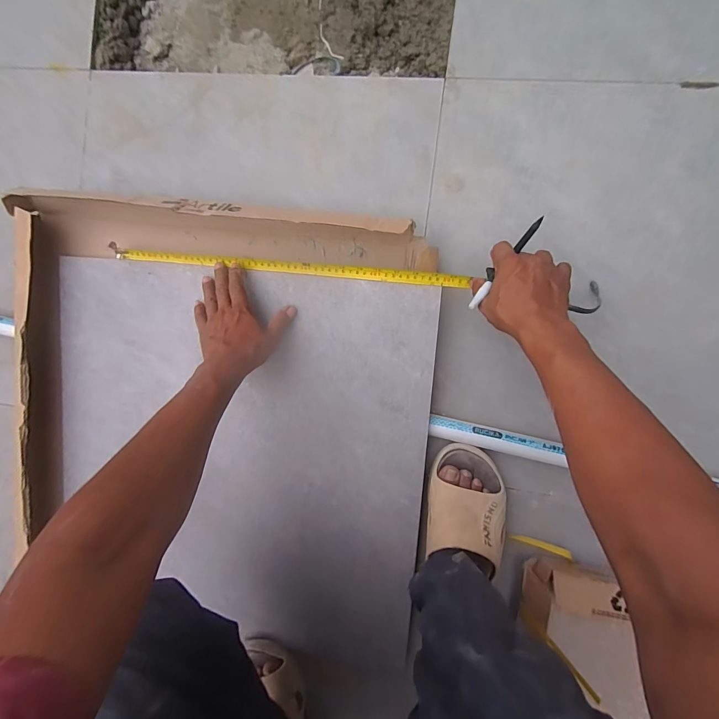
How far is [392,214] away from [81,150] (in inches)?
21.50

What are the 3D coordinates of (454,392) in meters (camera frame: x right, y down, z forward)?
(0.146, 0.051, 0.541)

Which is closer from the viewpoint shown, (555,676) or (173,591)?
(555,676)

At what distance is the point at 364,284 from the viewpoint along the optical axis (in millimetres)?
492

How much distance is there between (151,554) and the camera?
27.3cm

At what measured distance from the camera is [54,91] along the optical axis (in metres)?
0.60

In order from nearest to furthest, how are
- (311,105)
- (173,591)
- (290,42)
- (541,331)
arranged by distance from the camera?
(541,331)
(173,591)
(311,105)
(290,42)

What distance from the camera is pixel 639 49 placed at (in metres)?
0.48

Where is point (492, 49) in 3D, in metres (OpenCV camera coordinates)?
(0.190, -0.441, 0.504)

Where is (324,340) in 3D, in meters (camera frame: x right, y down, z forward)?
(-0.051, -0.027, 0.510)

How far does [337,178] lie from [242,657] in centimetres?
62.1

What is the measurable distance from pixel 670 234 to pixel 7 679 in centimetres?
75.9

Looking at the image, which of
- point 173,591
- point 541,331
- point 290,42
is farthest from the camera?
point 290,42

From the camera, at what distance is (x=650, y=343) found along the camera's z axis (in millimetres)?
502

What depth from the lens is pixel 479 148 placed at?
517 mm

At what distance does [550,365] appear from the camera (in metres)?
0.33

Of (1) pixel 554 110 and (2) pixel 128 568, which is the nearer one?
(2) pixel 128 568

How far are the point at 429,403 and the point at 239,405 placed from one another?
0.28 metres

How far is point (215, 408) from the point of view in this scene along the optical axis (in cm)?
39.5

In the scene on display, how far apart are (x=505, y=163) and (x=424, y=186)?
0.12 m

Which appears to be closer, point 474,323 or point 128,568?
point 128,568

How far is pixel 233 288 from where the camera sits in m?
0.48

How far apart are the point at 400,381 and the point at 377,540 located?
24.6 cm
